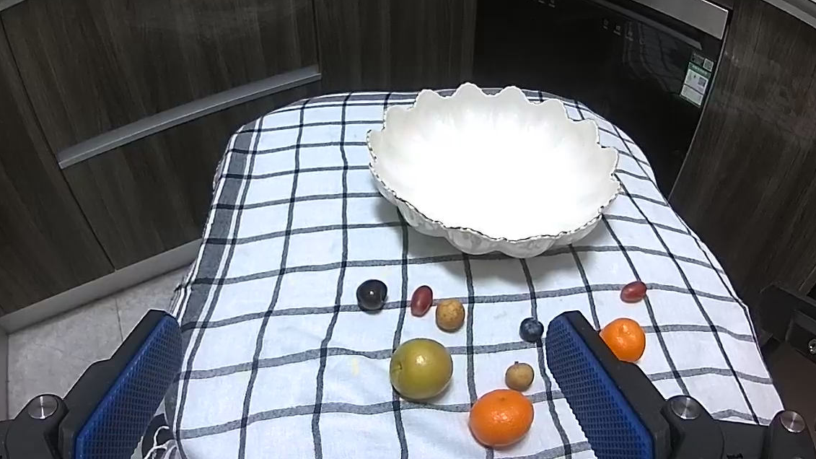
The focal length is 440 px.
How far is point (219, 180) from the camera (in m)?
0.530
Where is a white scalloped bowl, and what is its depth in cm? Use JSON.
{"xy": [483, 170], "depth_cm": 53.0}
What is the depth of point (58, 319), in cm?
92.3
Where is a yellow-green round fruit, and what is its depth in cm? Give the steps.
Pixel: (423, 363)
Edges: (389, 369), (452, 369)
Span in pixels = 452 − 389 = 63 px
Actual span ≈ 4.6 cm
Depth = focal length × actual span / span in pixels = 440 × 4.6 / 63 = 32.1 cm
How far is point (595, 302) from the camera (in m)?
0.372
